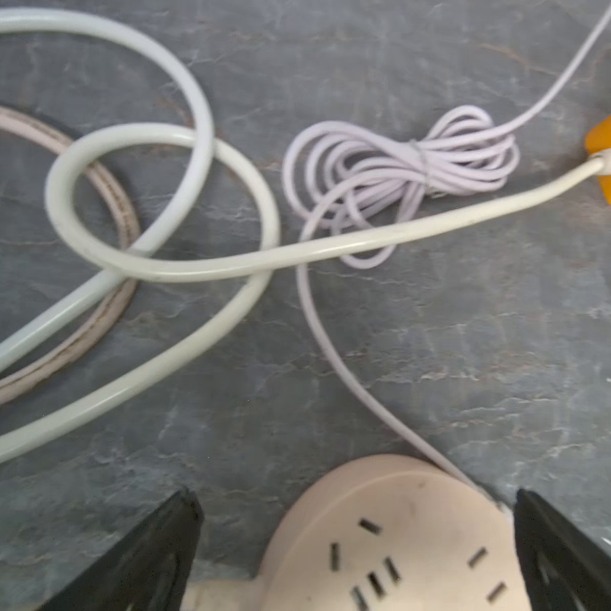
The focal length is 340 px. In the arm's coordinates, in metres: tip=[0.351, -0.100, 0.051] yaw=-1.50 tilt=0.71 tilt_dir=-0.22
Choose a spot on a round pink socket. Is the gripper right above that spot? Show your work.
Round pink socket: at (399, 544)
Going straight down, the gripper lands at: (337, 487)
Gap right in the image ≈ 0.021 m
Gap up in the image ≈ -0.018 m
Image right, in the arm's axes = (cos(yaw), sin(yaw)) = (cos(-1.50), sin(-1.50)) = (0.071, -0.997)
Image up, in the arm's axes = (-sin(yaw), cos(yaw)) = (0.997, 0.071)
Move = gap right * image right + gap up * image up = 0.021 * (0.071, -0.997) + (-0.018) * (0.997, 0.071) = (-0.016, -0.022) m
Goal = tip + move = (0.351, -0.100) + (-0.016, -0.022) = (0.335, -0.122) m
Length of the move = sqrt((-0.016)^2 + (-0.022)^2) = 0.027 m
Lined up (within 0.02 m)? 0.027 >= 0.02, so no
